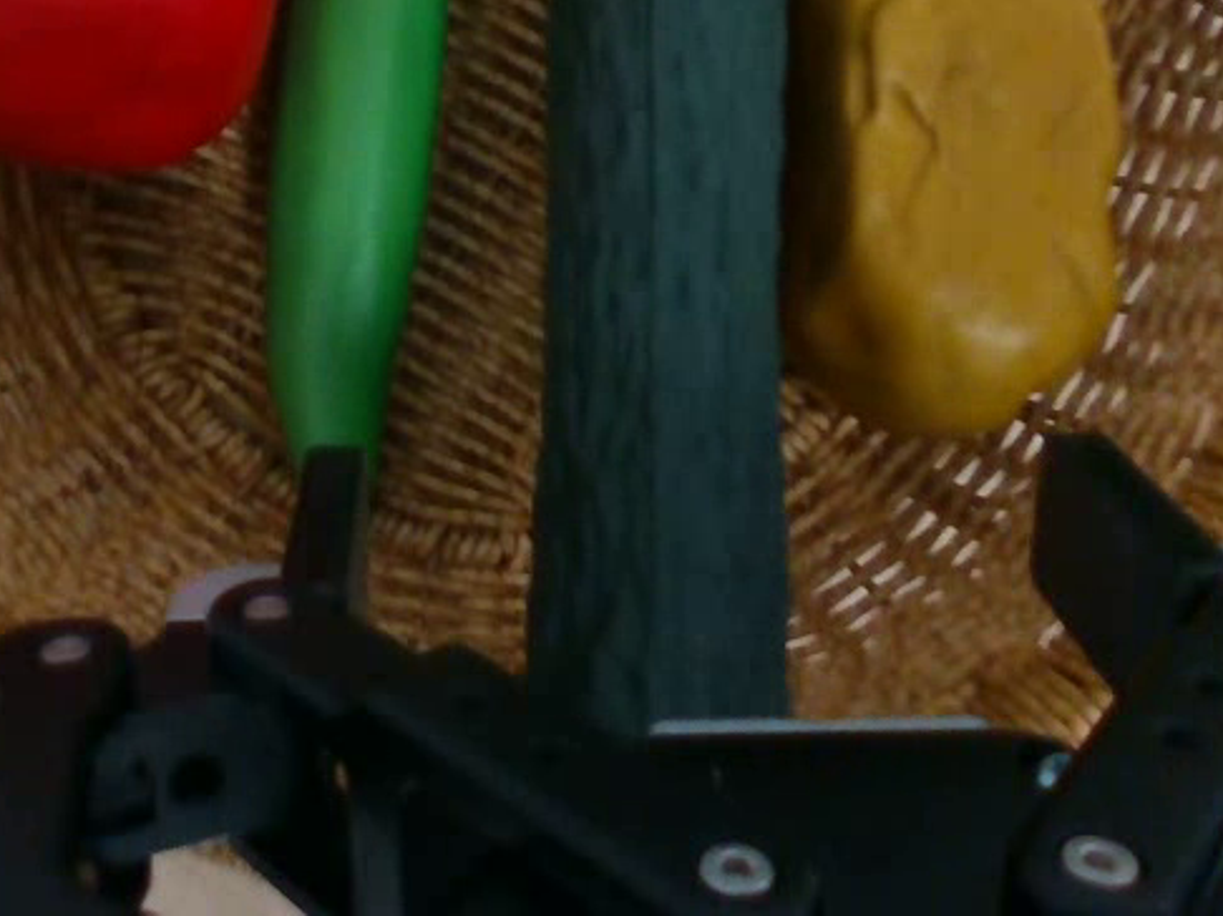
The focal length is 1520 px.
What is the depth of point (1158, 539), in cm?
15.2
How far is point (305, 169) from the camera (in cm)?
25.5
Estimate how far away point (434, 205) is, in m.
0.282
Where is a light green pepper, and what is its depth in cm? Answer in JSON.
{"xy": [361, 89], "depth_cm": 25.3}
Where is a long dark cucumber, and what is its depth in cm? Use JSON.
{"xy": [660, 215], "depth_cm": 21.5}
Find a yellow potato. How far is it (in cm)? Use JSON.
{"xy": [954, 162], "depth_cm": 23.4}
